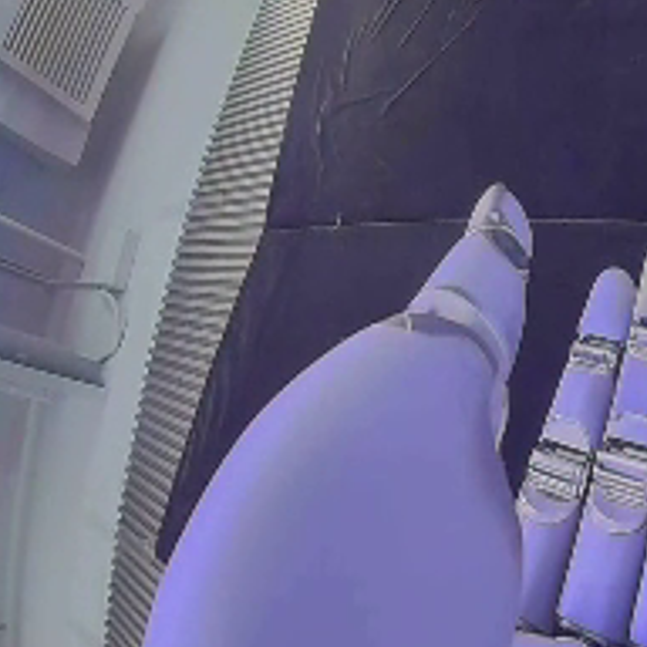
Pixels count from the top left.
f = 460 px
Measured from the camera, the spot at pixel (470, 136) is 78.0 centimetres away.
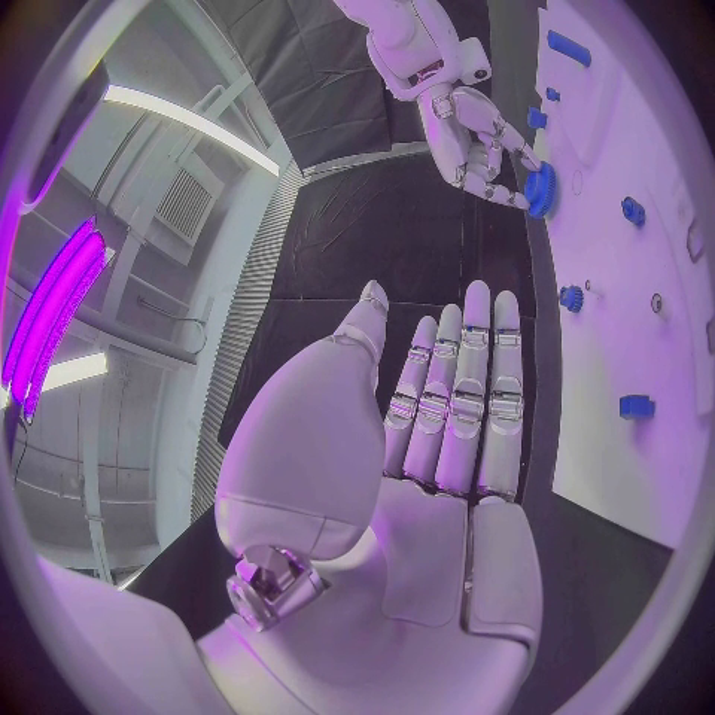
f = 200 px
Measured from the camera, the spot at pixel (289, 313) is 93.6 centimetres away.
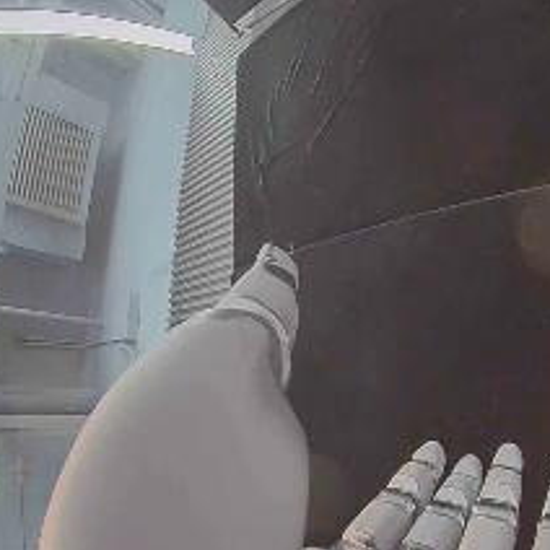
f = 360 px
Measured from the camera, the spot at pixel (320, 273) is 85.4 centimetres away.
